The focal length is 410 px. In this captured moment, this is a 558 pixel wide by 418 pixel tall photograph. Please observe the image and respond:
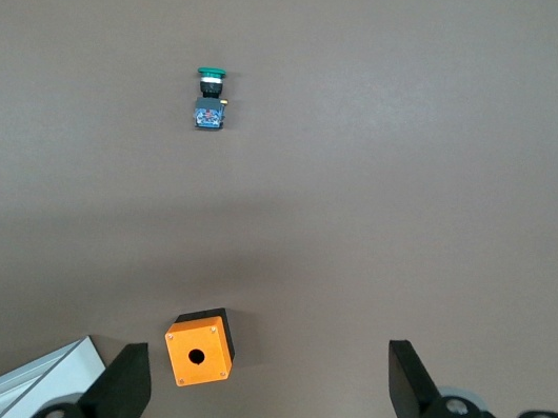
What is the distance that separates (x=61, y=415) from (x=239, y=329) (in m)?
0.52

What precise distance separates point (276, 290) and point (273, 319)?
4.6 cm

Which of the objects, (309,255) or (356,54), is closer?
(356,54)

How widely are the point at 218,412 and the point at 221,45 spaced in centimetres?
54.3

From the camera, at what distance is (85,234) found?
60.2 centimetres

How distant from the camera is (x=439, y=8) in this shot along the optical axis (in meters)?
0.52

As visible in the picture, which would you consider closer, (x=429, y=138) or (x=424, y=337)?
(x=429, y=138)

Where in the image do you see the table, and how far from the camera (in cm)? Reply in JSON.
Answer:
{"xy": [270, 382], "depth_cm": 62.5}

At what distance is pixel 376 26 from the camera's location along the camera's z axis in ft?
1.74

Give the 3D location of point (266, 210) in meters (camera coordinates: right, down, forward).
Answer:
(-0.017, 0.001, 0.581)

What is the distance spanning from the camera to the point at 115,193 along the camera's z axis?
0.59m

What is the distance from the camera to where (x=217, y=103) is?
540mm

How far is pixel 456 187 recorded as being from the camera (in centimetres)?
55.9

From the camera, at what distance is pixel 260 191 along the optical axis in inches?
22.72

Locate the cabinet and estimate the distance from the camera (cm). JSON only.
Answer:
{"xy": [199, 345], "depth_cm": 55.2}

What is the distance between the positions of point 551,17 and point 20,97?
728 mm

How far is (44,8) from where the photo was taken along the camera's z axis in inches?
21.73

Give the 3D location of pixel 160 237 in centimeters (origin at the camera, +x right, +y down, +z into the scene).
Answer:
(-17.0, 4.1, 59.7)
